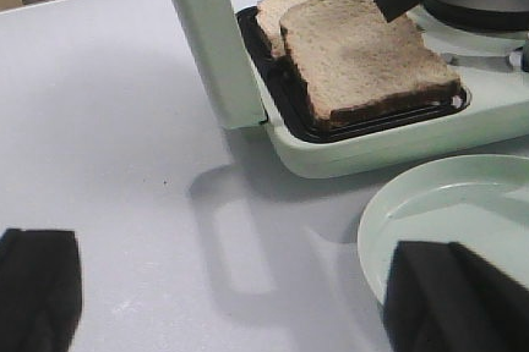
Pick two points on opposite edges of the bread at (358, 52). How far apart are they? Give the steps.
True size ≈ 10.0 cm
Opposite edges: (296, 69), (420, 37)
Size in pixels = √((420 - 296)² + (69 - 37)²) = 128 px
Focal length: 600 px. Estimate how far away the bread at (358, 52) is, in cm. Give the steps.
Depth = focal length × true size / size in pixels = 600 × 10.0 / 128 = 46.9 cm
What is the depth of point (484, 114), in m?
0.43
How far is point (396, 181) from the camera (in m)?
0.43
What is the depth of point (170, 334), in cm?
37.9
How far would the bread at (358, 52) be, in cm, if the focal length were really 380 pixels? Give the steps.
Depth = focal length × true size / size in pixels = 380 × 10.0 / 128 = 29.7 cm
